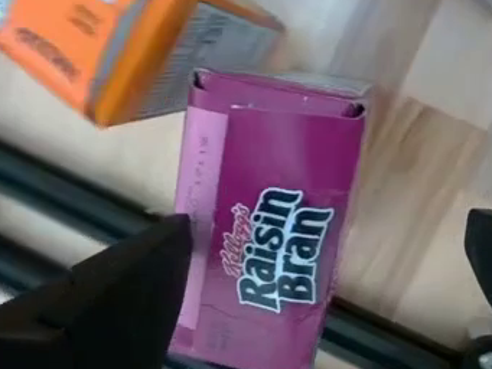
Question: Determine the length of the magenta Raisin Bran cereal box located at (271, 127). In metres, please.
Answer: 0.070

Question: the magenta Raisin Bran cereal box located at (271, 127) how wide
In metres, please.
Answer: 0.039

